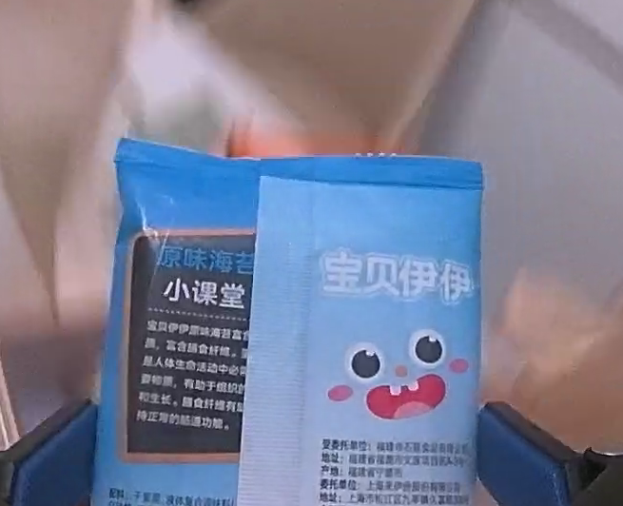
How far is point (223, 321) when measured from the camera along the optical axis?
143mm

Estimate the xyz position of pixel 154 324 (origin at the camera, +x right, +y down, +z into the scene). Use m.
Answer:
(-0.032, 0.015, 0.141)

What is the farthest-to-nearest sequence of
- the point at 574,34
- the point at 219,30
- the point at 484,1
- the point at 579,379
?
the point at 219,30 → the point at 484,1 → the point at 574,34 → the point at 579,379

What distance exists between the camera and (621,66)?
3.192 feet

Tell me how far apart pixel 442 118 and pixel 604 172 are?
32.7 cm

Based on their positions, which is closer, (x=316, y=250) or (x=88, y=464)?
(x=88, y=464)

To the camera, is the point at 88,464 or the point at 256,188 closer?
the point at 88,464

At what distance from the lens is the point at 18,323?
0.270m

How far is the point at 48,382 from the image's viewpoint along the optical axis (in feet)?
0.880

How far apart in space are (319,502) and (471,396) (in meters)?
0.039

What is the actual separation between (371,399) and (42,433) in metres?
0.064

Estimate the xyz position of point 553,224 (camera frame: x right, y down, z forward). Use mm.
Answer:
(409, -47, 1157)

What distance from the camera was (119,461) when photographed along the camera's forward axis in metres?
0.130

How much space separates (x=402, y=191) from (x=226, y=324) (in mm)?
50

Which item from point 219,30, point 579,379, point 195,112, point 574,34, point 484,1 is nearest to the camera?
point 579,379

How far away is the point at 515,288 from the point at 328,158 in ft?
0.724

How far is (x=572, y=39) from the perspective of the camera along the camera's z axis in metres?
1.023

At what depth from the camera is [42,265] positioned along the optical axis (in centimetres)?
34.6

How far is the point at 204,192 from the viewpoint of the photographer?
0.154m

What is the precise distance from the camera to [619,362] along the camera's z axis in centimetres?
32.4

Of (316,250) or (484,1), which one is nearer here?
(316,250)

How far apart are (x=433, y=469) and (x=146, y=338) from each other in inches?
2.50

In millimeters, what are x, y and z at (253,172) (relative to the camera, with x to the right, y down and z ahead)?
(-13, -18, 157)
